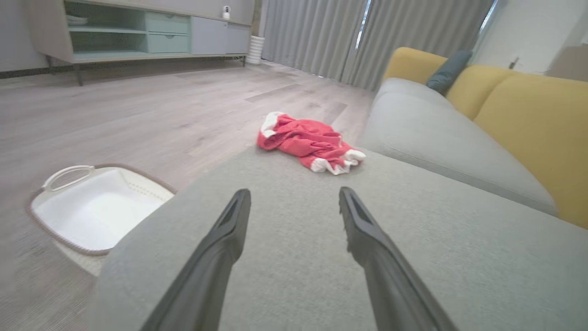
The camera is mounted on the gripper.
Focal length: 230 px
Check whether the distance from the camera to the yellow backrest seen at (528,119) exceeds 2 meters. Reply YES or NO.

NO

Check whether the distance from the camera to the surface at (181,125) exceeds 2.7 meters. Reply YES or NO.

NO

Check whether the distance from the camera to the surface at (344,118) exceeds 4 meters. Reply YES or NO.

NO

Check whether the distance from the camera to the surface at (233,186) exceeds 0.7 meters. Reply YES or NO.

NO

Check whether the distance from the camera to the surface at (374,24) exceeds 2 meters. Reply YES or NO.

YES

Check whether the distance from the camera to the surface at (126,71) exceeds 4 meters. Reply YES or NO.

NO

